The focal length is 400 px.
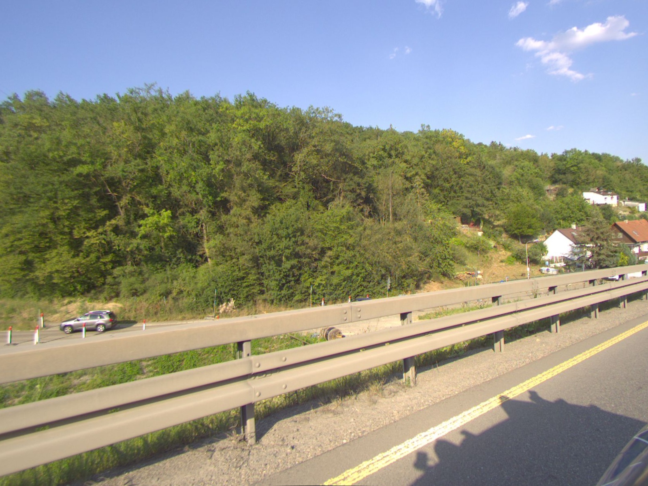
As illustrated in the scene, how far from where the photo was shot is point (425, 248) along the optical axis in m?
56.6

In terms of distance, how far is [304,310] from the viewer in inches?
1828

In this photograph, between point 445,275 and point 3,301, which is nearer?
point 3,301

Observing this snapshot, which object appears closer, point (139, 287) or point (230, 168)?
point (139, 287)

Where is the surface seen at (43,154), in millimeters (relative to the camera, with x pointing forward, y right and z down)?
(44344, -30943, -9460)

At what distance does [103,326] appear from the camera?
36891mm

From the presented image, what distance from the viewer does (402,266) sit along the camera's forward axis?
170 ft

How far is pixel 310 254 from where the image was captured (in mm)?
46917

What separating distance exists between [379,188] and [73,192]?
46064 millimetres

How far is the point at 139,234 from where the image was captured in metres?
44.2

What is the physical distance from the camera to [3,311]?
141ft

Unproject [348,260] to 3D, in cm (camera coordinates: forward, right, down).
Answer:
(4833, 302, 199)

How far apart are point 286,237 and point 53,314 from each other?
84.4ft

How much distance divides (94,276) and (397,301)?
3525cm

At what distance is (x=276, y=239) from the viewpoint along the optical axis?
44878 millimetres

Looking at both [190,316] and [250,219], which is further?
[250,219]

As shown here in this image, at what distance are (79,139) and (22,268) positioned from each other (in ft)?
56.1

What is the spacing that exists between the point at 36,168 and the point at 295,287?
31.0 metres

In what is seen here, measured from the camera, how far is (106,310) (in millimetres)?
38243

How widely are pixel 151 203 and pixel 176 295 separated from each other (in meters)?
10.7

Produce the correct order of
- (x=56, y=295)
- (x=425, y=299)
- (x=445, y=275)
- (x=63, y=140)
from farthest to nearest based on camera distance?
(x=445, y=275) > (x=425, y=299) > (x=56, y=295) > (x=63, y=140)

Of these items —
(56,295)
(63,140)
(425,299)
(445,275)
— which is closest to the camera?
(63,140)

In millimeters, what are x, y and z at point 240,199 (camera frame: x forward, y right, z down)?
(48365, -9978, -4999)
